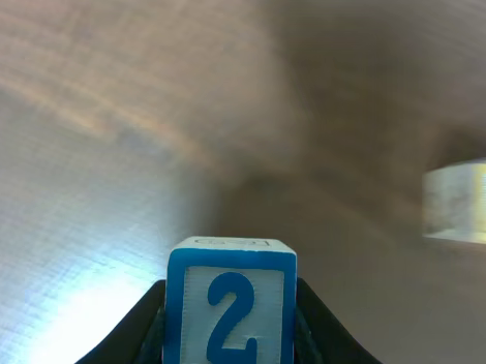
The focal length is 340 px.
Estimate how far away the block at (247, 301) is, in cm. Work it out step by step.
True span ~ 3.0 cm
Endpoints: (165, 299), (295, 303)
Span in pixels = sqrt((295 - 165)**2 + (303 - 299)**2) = 130 px
Distance from the camera = focal length * true span / span in pixels = 340 * 3.0 / 130 = 7.8 cm
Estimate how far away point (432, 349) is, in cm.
14.8
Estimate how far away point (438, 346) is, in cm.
14.8
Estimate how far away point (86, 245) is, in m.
0.15
